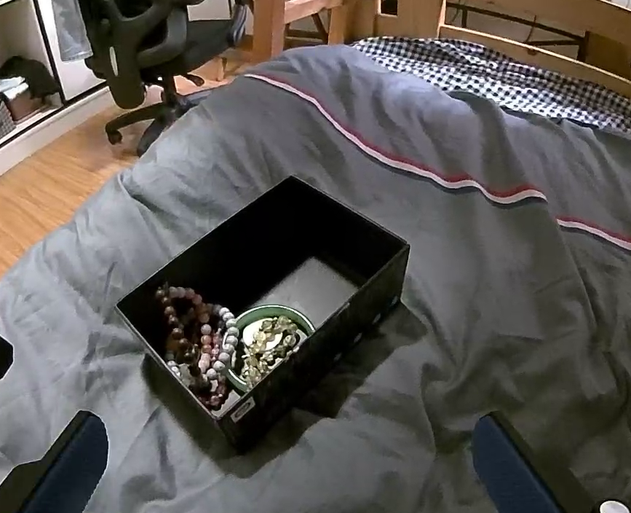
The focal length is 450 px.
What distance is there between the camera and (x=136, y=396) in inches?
11.56

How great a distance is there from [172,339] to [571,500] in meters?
0.306

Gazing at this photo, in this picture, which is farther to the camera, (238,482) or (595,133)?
(595,133)

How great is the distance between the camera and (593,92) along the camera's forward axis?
2.304ft

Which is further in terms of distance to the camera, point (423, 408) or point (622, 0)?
point (622, 0)

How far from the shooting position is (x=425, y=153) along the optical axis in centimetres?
48.5

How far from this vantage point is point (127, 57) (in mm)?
1307

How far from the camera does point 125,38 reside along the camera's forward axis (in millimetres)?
1250

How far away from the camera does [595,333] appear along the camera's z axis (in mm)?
304

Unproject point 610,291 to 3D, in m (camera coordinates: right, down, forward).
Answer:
(0.257, 0.024, 0.329)

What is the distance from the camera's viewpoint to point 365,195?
1.417 ft

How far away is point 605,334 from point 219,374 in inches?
11.90

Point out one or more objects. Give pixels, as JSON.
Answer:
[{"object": "green bangle", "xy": [274, 345]}]

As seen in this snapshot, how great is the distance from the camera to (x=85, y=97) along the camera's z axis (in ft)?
6.422

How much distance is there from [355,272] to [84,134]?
1.939 meters

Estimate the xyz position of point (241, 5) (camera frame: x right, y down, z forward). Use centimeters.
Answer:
(-26.8, -96.3, 151.5)

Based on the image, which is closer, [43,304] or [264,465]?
[264,465]

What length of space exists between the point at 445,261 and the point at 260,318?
163 millimetres
